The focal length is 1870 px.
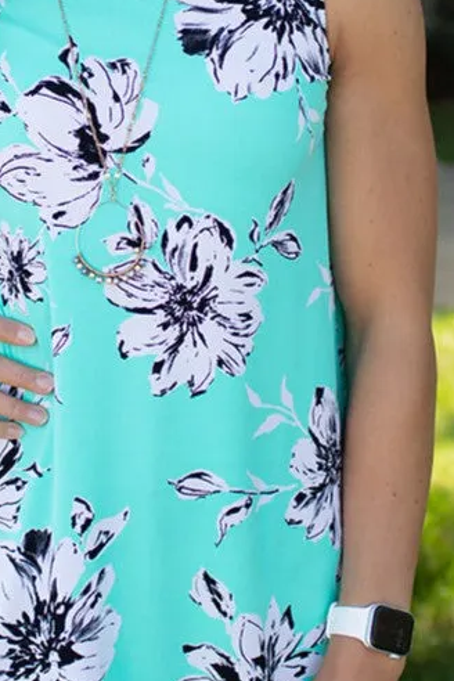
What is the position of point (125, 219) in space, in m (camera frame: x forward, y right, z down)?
(1.73, -0.09, -0.11)

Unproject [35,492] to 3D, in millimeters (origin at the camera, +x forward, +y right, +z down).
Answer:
(1769, -180, 142)

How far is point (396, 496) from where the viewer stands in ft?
6.06

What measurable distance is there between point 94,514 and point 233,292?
242 millimetres

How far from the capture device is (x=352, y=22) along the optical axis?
180cm

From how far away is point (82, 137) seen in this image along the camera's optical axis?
1.73 metres

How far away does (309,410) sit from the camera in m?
1.82

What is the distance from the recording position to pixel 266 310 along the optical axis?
178 cm

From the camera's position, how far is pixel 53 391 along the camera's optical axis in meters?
1.75

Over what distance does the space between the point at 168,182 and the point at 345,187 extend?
21 cm

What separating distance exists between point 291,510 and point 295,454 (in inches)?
2.1

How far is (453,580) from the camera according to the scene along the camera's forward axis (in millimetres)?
4295

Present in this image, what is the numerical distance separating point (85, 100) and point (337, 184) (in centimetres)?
28

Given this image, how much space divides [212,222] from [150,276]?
0.08m

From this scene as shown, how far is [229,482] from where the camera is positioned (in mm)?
1770

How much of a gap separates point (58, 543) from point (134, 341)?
7.8 inches

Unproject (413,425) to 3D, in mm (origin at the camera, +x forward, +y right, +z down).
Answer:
(1845, 180, 82)

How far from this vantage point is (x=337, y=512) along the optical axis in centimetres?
187
